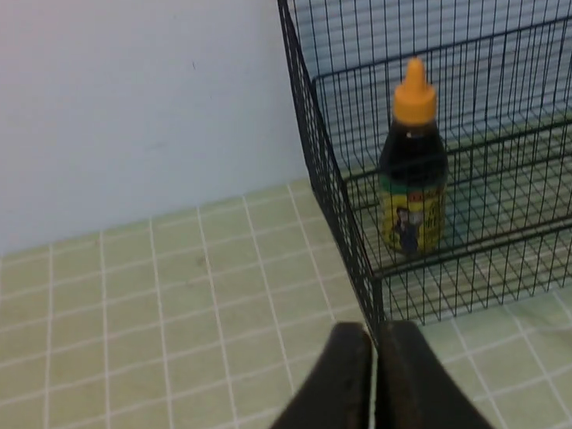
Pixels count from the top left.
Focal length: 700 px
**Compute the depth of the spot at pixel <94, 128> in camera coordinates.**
0.646 metres.

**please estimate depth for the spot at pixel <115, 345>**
0.620 metres.

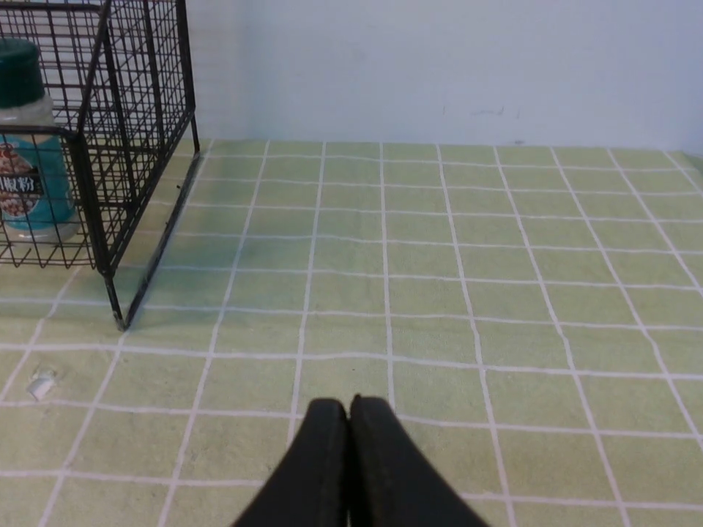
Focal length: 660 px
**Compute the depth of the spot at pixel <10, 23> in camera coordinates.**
0.510 metres.

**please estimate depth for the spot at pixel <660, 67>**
0.531 metres.

